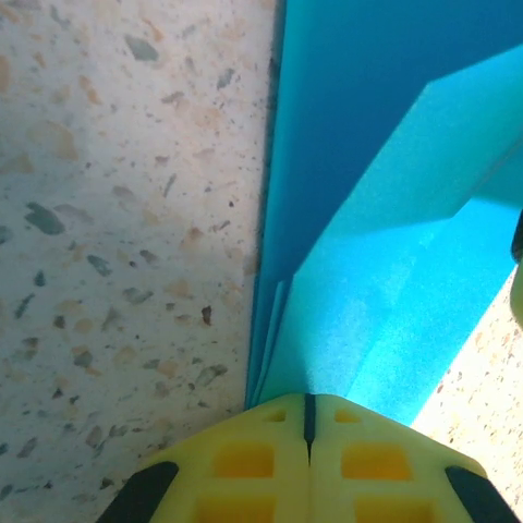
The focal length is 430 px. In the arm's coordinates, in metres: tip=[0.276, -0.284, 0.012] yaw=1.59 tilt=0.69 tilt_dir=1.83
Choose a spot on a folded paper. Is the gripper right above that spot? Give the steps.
Folded paper: at (376, 289)
Spot straight below the gripper: (302, 409)
Error right in the picture ≈ 0.016 m
Error up in the picture ≈ 0.027 m
Picture right, in the arm's axes = (cos(yaw), sin(yaw)) = (cos(1.59), sin(1.59)) = (-0.019, 1.000)
Picture up, in the arm's axes = (-sin(yaw), cos(yaw)) = (-1.000, -0.019)
Move = error right × picture right + error up × picture up = 0.016 × (-0.019, 1.000) + 0.027 × (-1.000, -0.019) = (-0.027, 0.015) m
Target = tip + move = (0.276, -0.284) + (-0.027, 0.015) = (0.249, -0.269) m
Distance to move = √((-0.027)² + 0.015²) = 0.031 m
Lined up (within 0.02 m)? 0.031 ≥ 0.02, so no
